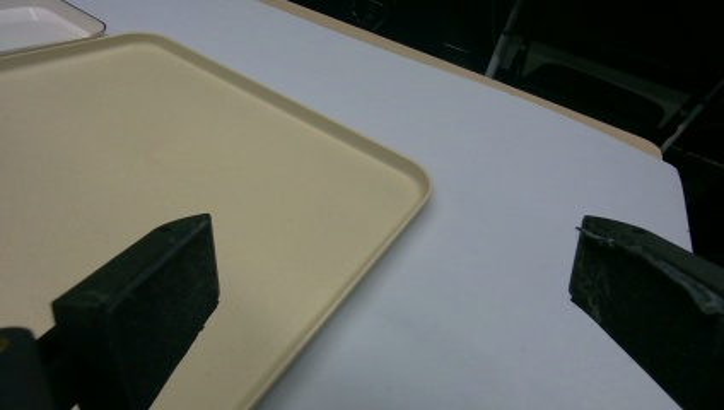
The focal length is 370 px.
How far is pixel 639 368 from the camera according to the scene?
22.2 centimetres

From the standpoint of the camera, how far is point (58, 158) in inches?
10.44

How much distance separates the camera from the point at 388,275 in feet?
0.781

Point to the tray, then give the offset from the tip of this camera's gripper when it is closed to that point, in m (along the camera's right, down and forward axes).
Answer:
(171, 161), offset (-0.153, -0.039, 0.169)

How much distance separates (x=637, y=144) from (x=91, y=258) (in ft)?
1.907

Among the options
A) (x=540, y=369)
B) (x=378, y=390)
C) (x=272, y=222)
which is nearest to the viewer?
(x=378, y=390)

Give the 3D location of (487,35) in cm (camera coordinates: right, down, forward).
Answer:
(64.0, -86.0, 187.5)

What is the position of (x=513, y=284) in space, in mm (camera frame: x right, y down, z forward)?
(102, 54, 249)

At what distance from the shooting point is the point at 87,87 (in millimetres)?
334

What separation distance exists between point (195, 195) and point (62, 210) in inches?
3.06

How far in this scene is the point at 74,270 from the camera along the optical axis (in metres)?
0.204

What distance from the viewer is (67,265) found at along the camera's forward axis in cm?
20.5

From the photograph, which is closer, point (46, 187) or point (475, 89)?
point (46, 187)

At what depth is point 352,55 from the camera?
488 millimetres

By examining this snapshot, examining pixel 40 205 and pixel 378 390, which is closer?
pixel 378 390

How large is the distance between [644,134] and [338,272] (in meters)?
1.116

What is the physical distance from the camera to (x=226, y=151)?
0.985ft

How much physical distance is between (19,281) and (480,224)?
0.289 m
